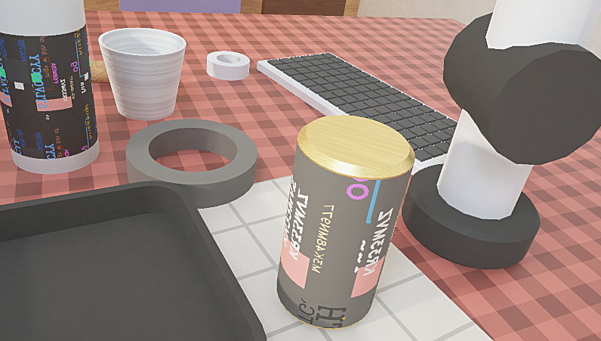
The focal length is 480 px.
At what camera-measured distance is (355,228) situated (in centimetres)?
25.8

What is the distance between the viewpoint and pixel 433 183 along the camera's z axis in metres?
0.408

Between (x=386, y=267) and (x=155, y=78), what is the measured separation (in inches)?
11.37

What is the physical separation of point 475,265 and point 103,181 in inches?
12.22

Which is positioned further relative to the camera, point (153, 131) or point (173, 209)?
point (153, 131)

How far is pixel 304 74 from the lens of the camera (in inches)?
24.86

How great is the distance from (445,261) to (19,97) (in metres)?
0.353

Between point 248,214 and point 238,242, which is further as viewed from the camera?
point 248,214

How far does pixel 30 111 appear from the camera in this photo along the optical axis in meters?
0.375

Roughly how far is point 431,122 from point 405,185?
32.4 centimetres

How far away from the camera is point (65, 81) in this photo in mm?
375

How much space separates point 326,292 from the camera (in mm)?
284

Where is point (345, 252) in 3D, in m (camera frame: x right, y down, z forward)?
(0.025, 0.046, 0.267)

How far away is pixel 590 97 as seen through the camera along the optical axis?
1.006ft

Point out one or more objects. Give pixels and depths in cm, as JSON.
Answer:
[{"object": "cup", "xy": [143, 74], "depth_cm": 47.0}, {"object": "can", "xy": [340, 218], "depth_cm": 25.4}, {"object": "keyboard", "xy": [365, 99], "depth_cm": 58.9}]

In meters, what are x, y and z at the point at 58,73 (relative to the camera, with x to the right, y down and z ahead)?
(-0.184, -0.073, 0.368)

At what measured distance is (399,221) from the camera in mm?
415
